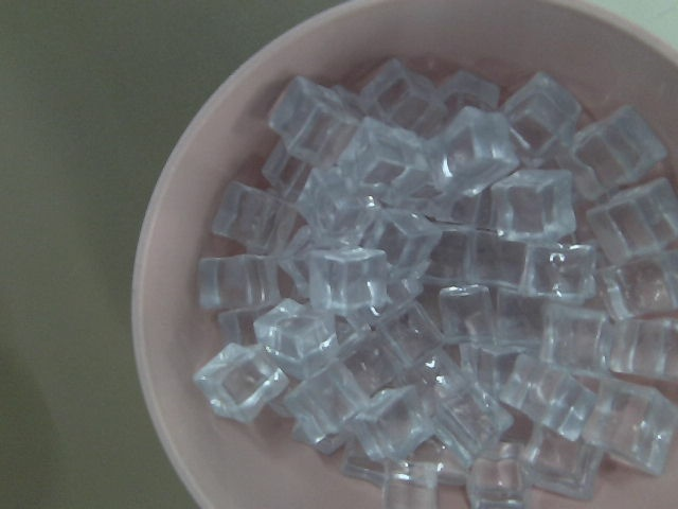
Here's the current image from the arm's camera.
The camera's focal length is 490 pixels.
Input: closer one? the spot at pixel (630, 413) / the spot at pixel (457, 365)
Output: The spot at pixel (630, 413)
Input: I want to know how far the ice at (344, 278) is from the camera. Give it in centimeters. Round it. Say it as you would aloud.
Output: Seventeen centimetres
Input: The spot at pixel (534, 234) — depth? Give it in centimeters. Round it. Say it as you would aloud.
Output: Eighteen centimetres
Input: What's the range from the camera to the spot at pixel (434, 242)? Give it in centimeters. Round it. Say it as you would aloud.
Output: Nineteen centimetres
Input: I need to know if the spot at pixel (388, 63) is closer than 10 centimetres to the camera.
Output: Nope
